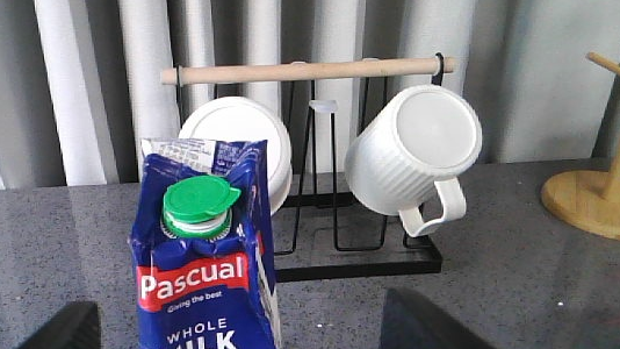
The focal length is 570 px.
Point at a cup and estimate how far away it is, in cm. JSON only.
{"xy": [424, 139], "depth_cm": 42.2}
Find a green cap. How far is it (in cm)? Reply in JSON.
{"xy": [200, 199], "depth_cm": 24.4}
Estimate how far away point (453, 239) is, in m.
0.559
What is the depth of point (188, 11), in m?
0.569
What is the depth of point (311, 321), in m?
0.456
